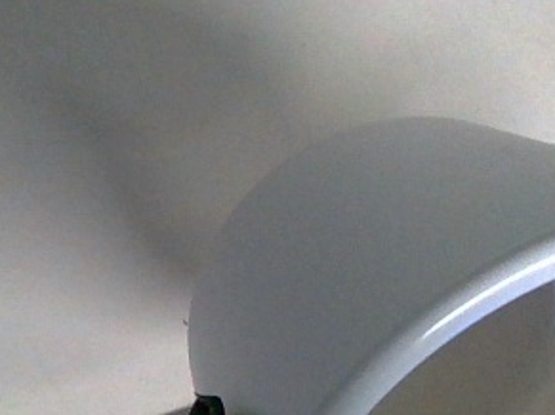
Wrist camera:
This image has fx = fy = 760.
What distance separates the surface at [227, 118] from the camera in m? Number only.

0.214

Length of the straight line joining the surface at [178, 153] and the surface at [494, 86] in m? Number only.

0.092

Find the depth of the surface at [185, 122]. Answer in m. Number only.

0.212

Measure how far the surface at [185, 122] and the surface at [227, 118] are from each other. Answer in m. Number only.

0.012

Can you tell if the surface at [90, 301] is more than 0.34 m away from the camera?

nope

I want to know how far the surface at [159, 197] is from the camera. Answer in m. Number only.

0.211

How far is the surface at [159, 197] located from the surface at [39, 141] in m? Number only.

0.036

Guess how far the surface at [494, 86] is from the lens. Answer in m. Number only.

0.229

